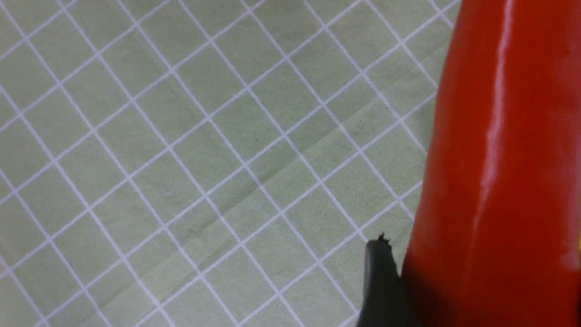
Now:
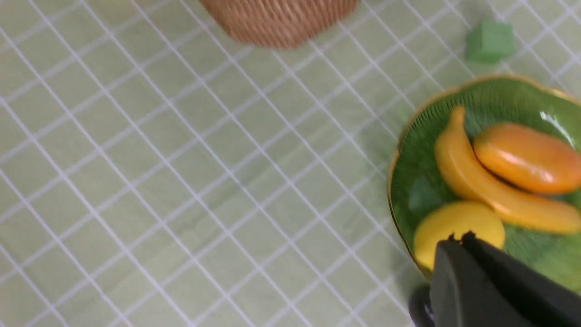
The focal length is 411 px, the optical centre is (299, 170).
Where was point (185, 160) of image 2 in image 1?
[193, 146]
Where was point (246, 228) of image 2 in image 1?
[262, 235]
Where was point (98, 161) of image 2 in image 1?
[92, 144]
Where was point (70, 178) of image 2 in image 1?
[62, 164]
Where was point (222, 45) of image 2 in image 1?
out of view
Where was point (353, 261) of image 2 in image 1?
hidden
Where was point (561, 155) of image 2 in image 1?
out of view
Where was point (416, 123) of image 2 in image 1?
hidden
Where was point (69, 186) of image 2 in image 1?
[60, 172]
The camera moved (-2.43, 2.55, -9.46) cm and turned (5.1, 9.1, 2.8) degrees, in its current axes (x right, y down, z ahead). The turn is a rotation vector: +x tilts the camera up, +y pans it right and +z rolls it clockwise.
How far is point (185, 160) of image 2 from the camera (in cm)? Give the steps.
Same point in image 1: (193, 146)
Lens distortion: small
Without the rotation = (193, 146) rotated by (-5.1, -9.1, -2.8) degrees = (120, 190)
Parallax in x = 120 − 185 = -65 px
Pixels from centre = 120 − 299 = -179 px
Depth = (focal length × move right − pixels from centre × move ahead) ÷ parallax = (411 × (-2.43) − (-179) × (-9.46)) ÷ (-65) = (-998.73 − 1693.34) ÷ (-65) = -2692.07 ÷ (-65) = 41.4 cm
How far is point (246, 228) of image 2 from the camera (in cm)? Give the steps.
Same point in image 1: (262, 235)
Lens distortion: small
Without the rotation = (262, 235) rotated by (-5.1, -9.1, -2.8) degrees = (198, 279)
Parallax in y = 279 − 228 = 51 px
Pixels from centre = 279 − 170 = 109 px
Depth = (focal length × move down − pixels from centre × move ahead) ÷ parallax = (411 × 2.55 − 109 × (-9.46)) ÷ 51 = (1048.05 − (-1031.14)) ÷ 51 = 2079.19 ÷ 51 = 40.8 cm
